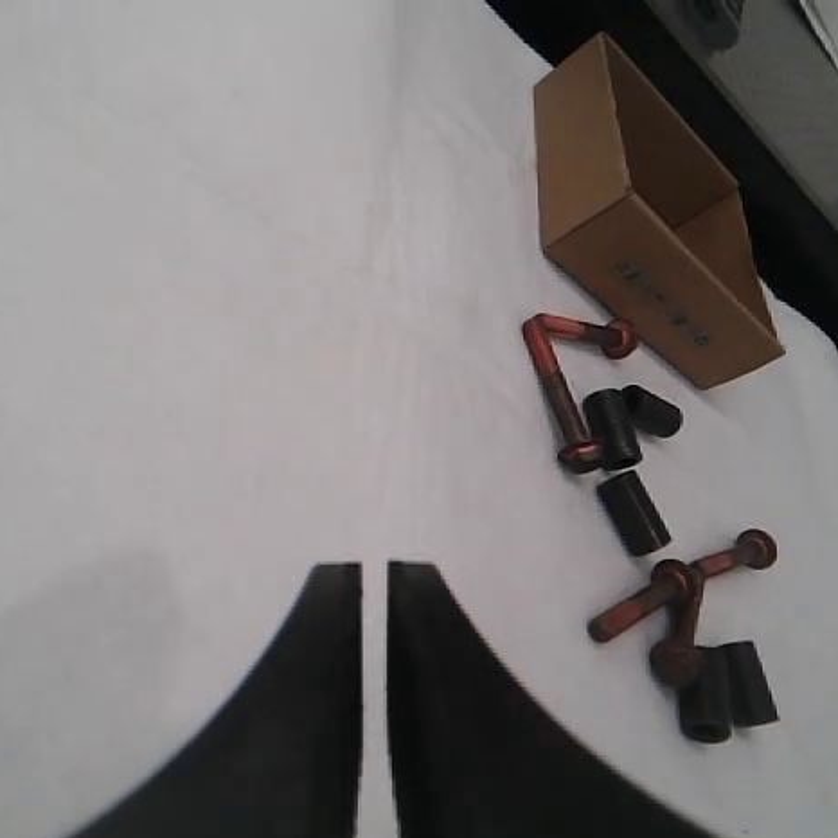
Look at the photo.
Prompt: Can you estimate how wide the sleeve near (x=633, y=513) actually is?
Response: Roughly 1.9 centimetres.

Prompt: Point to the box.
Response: (x=651, y=270)

